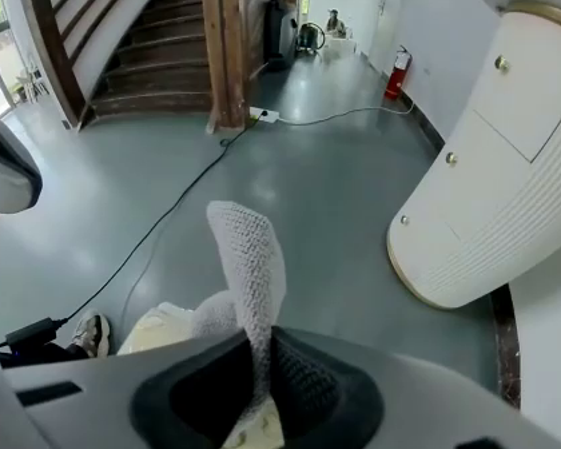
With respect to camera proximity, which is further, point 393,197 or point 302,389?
point 393,197

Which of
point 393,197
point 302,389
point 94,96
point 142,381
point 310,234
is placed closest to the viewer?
point 142,381

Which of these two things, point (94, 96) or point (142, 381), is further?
point (94, 96)

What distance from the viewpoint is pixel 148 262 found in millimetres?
580

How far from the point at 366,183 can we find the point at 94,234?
3.862 feet

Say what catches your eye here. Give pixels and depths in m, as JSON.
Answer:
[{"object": "cloth", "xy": [249, 246], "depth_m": 0.104}]

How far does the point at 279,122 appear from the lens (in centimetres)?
116.0

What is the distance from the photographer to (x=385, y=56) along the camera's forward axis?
2.075 m

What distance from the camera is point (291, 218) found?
731 millimetres

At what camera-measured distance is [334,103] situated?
1430mm

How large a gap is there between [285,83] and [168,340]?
2.038 metres

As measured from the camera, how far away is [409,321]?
21.05 inches

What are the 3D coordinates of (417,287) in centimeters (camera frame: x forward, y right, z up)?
(55.0, 42.2, -19.0)

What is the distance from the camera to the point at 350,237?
0.702m

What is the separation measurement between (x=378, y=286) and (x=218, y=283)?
495 mm

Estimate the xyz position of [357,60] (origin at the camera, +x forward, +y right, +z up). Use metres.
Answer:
(2.732, 1.304, 2.667)

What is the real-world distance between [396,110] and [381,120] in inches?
14.83

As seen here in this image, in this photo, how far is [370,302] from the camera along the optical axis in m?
0.567
